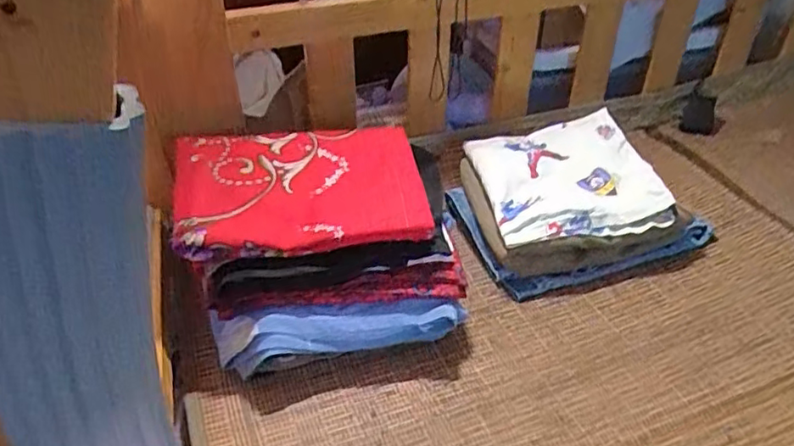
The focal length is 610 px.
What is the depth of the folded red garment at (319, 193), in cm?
63.9
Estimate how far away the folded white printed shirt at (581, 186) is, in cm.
76.1
